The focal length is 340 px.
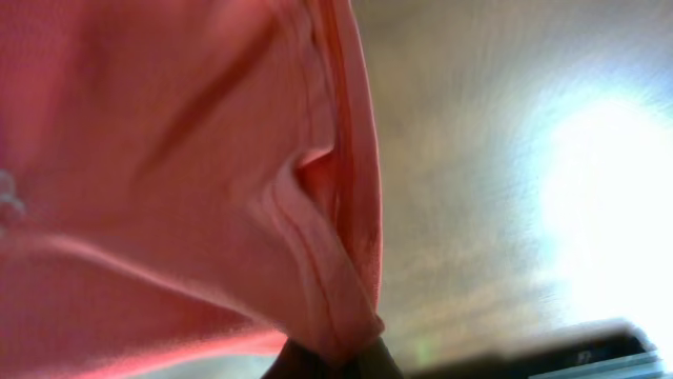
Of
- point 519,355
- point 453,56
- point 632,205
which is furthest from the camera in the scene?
point 519,355

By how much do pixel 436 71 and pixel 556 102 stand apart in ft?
0.274

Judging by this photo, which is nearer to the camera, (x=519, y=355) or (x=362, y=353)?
(x=362, y=353)

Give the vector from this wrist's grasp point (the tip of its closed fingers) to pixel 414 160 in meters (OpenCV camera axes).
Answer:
(0.063, -0.056, 0.167)

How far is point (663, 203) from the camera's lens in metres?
0.246

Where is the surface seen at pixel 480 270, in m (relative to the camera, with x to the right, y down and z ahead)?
(0.126, 0.070, 0.293)

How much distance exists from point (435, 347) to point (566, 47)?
28.1 cm

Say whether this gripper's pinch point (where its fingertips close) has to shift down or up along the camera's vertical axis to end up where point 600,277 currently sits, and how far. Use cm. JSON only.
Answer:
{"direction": "down", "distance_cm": 3.9}

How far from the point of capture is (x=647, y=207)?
249mm

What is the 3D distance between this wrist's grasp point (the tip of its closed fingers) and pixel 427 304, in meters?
0.250

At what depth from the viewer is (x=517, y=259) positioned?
0.929 ft

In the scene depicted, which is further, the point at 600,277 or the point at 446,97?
the point at 600,277

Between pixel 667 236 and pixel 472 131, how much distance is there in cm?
17.0

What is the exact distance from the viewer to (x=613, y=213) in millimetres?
254

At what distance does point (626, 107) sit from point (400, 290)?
21.8 cm

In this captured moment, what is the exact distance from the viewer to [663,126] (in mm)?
225

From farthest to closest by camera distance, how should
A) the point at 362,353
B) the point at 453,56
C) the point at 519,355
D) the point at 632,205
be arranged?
the point at 519,355 → the point at 632,205 → the point at 453,56 → the point at 362,353

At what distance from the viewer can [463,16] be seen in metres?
0.217

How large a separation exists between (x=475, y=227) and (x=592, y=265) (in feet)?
0.328

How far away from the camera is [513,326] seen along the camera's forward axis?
1.026ft

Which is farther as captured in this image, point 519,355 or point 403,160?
point 519,355

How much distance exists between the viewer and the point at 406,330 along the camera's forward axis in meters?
0.334

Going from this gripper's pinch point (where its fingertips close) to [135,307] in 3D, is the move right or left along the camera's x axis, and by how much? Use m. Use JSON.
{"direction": "left", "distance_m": 0.136}

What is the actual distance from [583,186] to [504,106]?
0.087 meters

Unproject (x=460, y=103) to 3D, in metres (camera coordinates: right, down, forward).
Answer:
(0.089, -0.059, 0.239)

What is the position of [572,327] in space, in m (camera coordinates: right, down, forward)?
(0.215, 0.125, 0.303)

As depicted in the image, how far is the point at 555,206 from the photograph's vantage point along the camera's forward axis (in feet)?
0.851
